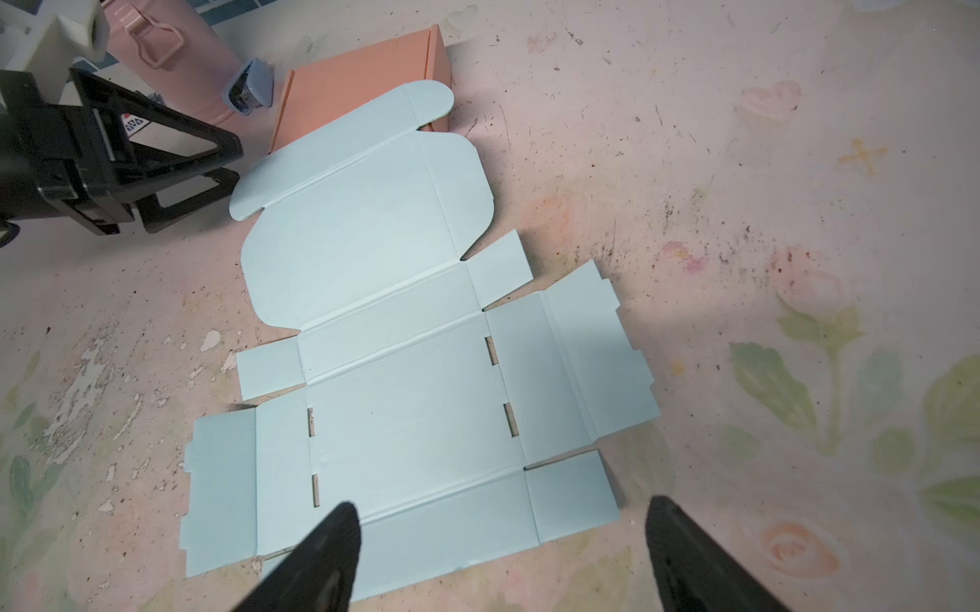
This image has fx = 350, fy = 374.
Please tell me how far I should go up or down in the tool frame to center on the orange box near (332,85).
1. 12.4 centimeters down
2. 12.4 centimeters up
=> 2. 12.4 centimeters up
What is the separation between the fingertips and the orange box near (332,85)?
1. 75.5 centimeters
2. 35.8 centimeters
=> 2. 35.8 centimeters
